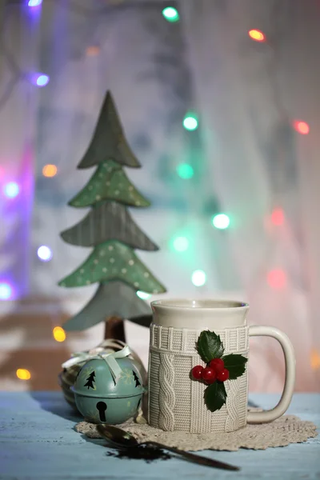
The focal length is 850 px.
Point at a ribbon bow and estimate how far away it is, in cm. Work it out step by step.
Position in the image: (102, 355)
Opposite edges: (64, 362), (130, 354)
Span in the image = √((130 − 64)² + (362 − 354)²) = 66 px
Real span ≈ 5.7 cm
Depth = focal length × real span / span in the image = 850 × 5.7 / 66 = 73.4 cm
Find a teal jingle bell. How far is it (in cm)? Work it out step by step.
Position in the image: (108, 390)
Opposite edges: (76, 403), (141, 378)
Span in the image = √((141 − 76)² + (403 − 378)²) = 70 px
Real span ≈ 5.7 cm
Depth = focal length × real span / span in the image = 850 × 5.7 / 70 = 69.2 cm
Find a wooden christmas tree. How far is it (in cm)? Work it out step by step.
Position in the image: (110, 233)
Opposite edges: (107, 94), (112, 334)
Span in the image = √((112 − 107)² + (334 − 94)²) = 240 px
Real span ≈ 24.7 cm
Depth = focal length × real span / span in the image = 850 × 24.7 / 240 = 87.5 cm
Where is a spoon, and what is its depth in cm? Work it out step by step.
Position in the image: (132, 442)
Opposite edges: (97, 428), (238, 470)
Span in the image = √((238 − 97)² + (470 − 428)²) = 147 px
Real span ≈ 11.3 cm
Depth = focal length × real span / span in the image = 850 × 11.3 / 147 = 65.3 cm
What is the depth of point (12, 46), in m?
1.098
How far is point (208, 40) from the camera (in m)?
1.107
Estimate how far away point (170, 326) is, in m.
0.693
